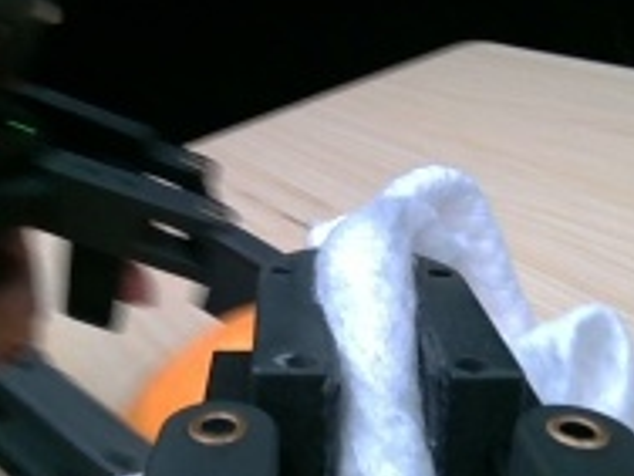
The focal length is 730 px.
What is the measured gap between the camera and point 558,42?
4.748 ft

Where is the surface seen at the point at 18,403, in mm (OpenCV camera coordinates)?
(-52, 29, 125)

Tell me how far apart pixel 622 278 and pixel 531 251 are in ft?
0.157

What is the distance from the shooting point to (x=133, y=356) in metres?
0.355

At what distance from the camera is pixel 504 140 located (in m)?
0.522

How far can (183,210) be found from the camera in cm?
18.5

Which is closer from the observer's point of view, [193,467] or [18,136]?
[193,467]

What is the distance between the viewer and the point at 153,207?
18.3cm

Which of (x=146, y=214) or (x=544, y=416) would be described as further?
(x=146, y=214)

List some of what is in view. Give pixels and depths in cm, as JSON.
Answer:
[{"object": "white cloth wipe", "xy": [399, 410], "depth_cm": 8.3}]

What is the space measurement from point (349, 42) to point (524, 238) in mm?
714

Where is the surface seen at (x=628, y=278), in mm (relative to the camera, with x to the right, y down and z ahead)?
(150, 20, 362)

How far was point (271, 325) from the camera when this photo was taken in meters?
0.085

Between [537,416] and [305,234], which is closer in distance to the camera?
[537,416]

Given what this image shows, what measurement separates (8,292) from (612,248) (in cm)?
30.6

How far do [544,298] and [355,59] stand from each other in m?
0.774

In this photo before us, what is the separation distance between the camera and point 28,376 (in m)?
0.130

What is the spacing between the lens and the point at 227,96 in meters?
0.943
